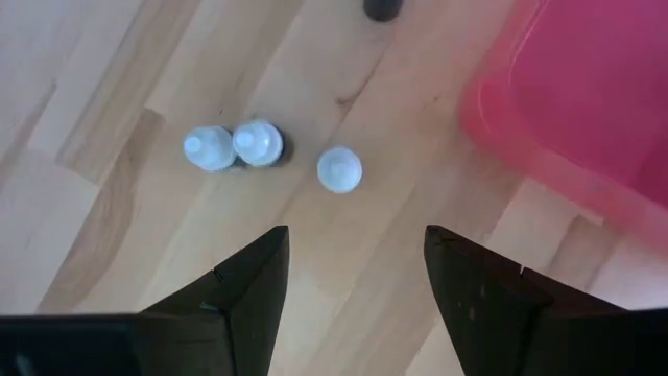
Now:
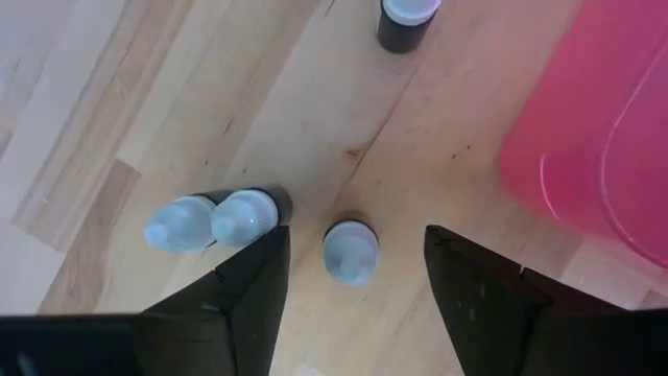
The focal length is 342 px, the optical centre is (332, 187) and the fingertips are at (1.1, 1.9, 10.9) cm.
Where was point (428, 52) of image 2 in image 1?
[405, 21]
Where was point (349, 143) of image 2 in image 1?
[340, 94]
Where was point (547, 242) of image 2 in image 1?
[498, 176]
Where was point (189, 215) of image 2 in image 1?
[215, 136]
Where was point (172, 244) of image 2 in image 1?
[205, 152]
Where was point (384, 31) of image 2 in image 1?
[369, 2]
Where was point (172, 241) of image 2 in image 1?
[205, 148]
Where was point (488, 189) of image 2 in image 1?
[452, 133]
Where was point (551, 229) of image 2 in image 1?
[501, 166]
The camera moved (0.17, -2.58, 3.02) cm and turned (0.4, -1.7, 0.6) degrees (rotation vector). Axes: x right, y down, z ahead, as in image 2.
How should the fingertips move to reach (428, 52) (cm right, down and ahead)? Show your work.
Same point in image 1: (405, 21)
Lens distortion: small
Corrected for the turn = (405, 21) rotated by (-0.4, 1.7, -0.6) degrees = (414, 22)
Shift in y = 22 - 52 = -30 px
Pixels from centre = 22 - 187 = -165 px
Depth = (focal length * move down - pixels from centre * move ahead) / shift = (342 * (-2.58) - (-165) * 3.02) / (-30) = (-882.36 - (-498.3)) / (-30) = -384.06 / (-30) = 12.8 cm
Right of the camera = (x - centre x) * depth / focal length = (428 - 332) * 12.8 / 342 = 3.6 cm
Down from the camera = (y - centre y) * depth / focal length = (52 - 187) * 12.8 / 342 = -5.1 cm
Offset = (right, down, depth) - fingertips = (3.6, -5.1, 12.8) - (1.1, 1.9, 10.9) = (2.5, -7.0, 1.9) cm
Is that point where the fingertips would close? no
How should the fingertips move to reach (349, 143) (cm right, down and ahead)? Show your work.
Same point in image 1: (340, 94)
Lens distortion: small
Corrected for the turn = (340, 94) rotated by (-0.4, 1.7, -0.6) degrees = (349, 96)
Shift in y = 96 - 143 = -47 px
Pixels from centre = 96 - 187 = -91 px
Depth = (focal length * move down - pixels from centre * move ahead) / shift = (342 * (-2.58) - (-91) * 3.02) / (-47) = (-882.36 - (-274.82)) / (-47) = -607.54 / (-47) = 12.9 cm
Right of the camera = (x - centre x) * depth / focal length = (349 - 332) * 12.9 / 342 = 0.6 cm
Down from the camera = (y - centre y) * depth / focal length = (143 - 187) * 12.9 / 342 = -1.7 cm
Offset = (right, down, depth) - fingertips = (0.6, -1.7, 12.9) - (1.1, 1.9, 10.9) = (-0.5, -3.6, 2.0) cm
Is that point where the fingertips would close? no
